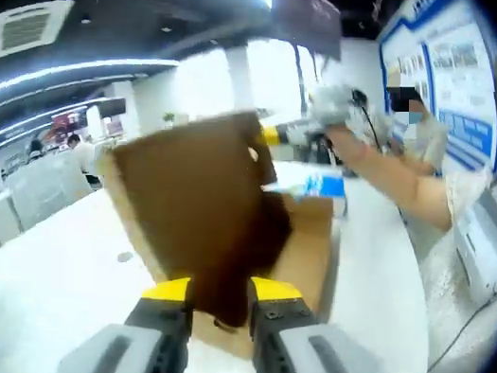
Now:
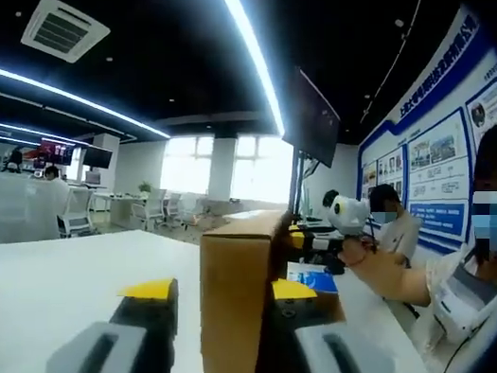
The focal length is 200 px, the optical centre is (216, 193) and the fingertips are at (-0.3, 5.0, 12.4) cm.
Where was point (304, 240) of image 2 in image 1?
[278, 136]
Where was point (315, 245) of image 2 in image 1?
[292, 139]
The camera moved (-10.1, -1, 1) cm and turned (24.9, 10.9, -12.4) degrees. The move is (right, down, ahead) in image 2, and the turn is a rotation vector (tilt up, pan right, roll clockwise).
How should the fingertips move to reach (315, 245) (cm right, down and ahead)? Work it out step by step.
Same point in image 1: (292, 139)
Lens distortion: too large to triangulate
Depth by eye ~ 31.6 cm
Right of the camera ~ 17.7 cm
Down from the camera ~ 9.4 cm
Offset = (right, down, depth) - fingertips = (17.7, 9.4, 31.6) - (-0.3, 5.0, 12.4) = (18.0, 4.4, 19.2) cm
Between the fingers? no
